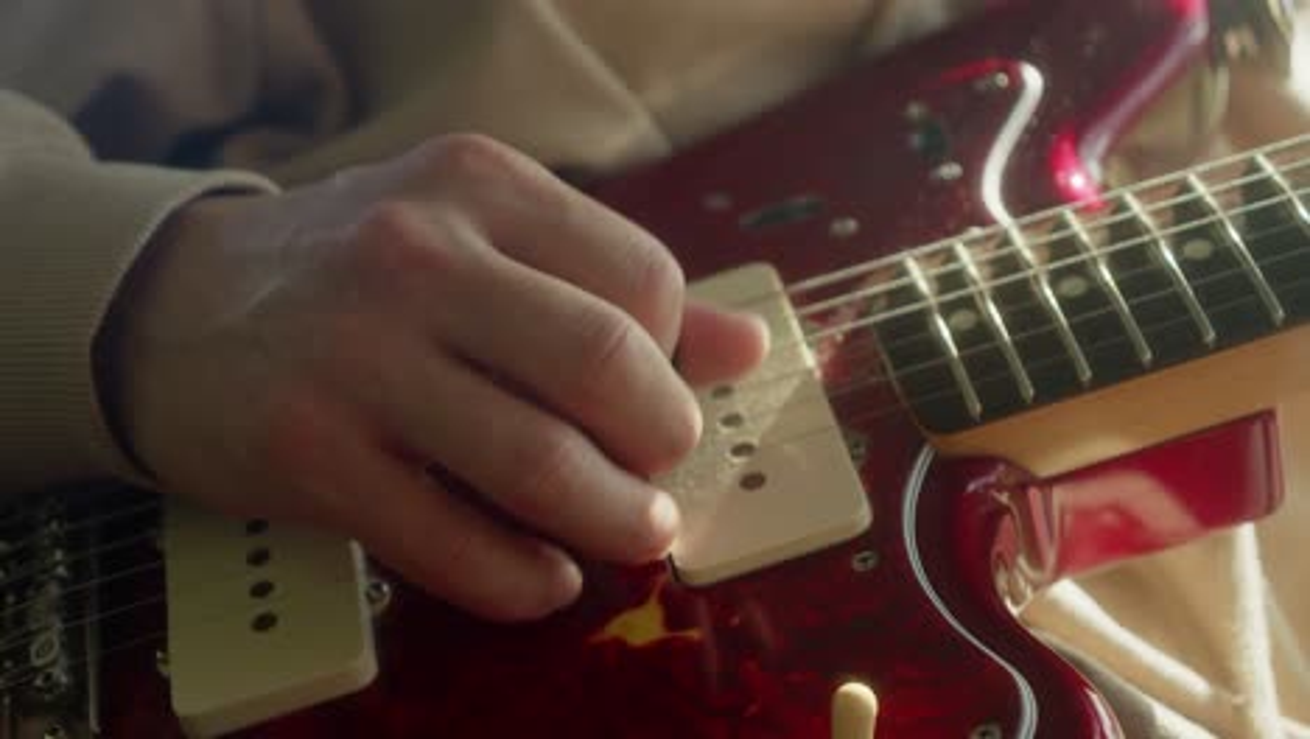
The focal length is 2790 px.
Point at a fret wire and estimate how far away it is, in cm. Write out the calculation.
Pixel: (995, 323)
Opposite edges: (958, 242), (1031, 401)
Size in the image = √((1031 - 958)² + (401 - 242)²) = 175 px
Actual size ≈ 4.9 cm
Depth = focal length × actual size / size in the image = 2790 × 4.9 / 175 = 78.1 cm
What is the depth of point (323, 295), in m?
0.71
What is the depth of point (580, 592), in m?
0.73
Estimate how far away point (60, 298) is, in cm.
75.0
